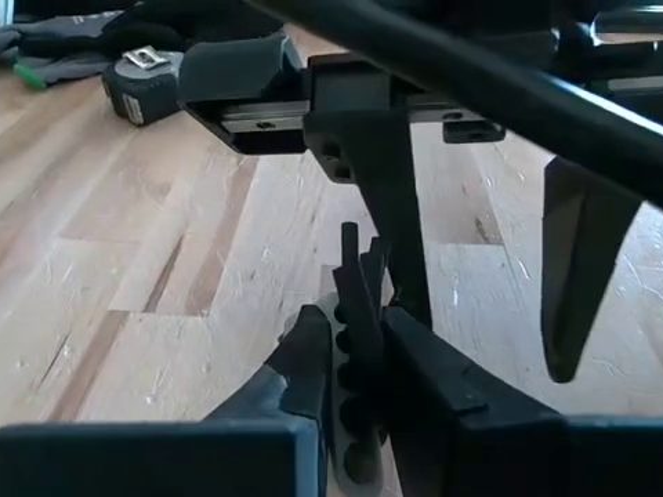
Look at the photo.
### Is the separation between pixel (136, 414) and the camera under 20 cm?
Yep.

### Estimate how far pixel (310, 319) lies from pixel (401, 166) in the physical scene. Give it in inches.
2.1 in.

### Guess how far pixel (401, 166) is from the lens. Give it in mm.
124 mm.

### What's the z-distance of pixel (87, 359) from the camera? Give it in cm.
15.7 cm.

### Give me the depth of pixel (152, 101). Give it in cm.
27.8 cm.

